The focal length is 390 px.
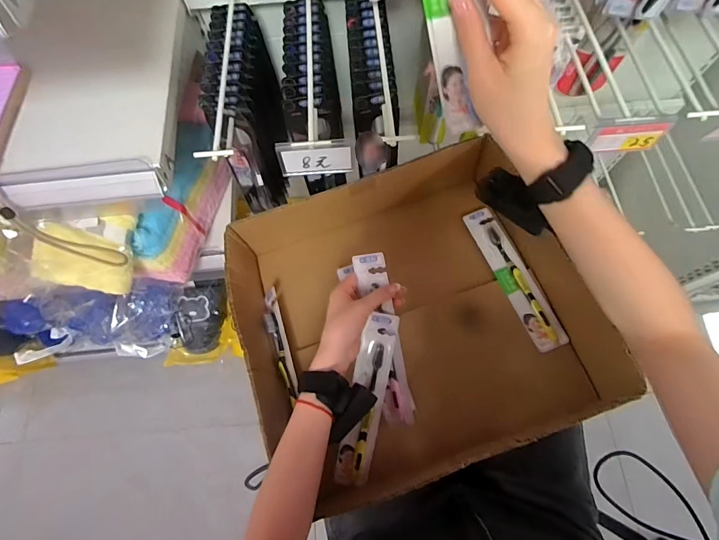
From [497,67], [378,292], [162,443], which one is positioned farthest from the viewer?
[162,443]

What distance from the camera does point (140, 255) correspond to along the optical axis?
0.521 meters

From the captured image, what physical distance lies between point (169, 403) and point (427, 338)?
106.7 centimetres

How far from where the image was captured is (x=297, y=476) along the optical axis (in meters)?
0.399

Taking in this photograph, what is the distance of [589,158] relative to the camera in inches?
12.15

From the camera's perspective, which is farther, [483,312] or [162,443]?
[162,443]

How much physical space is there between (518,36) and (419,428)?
0.458 metres

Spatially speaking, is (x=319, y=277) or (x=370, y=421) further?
(x=319, y=277)

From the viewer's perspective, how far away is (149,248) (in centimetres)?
52.6

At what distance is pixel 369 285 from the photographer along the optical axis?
0.500 metres

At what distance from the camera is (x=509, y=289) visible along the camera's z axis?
573mm

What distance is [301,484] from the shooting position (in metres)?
0.401

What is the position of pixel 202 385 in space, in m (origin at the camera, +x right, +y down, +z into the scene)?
(-0.522, 0.381, 1.306)

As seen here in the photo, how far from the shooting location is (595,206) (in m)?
0.300

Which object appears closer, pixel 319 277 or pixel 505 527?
pixel 505 527

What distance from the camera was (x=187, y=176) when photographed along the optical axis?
566 millimetres

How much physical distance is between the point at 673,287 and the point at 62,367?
4.743 feet

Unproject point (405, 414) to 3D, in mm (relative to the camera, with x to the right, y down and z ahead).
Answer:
(61, 190, 517)

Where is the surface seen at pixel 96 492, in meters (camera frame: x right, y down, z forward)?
(-0.815, 0.689, 1.221)

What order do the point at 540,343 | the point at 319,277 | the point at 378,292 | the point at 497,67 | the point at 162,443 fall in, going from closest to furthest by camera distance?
the point at 497,67 → the point at 378,292 → the point at 540,343 → the point at 319,277 → the point at 162,443

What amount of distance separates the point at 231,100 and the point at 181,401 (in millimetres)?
1130

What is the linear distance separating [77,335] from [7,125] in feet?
2.332

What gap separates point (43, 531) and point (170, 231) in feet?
3.931
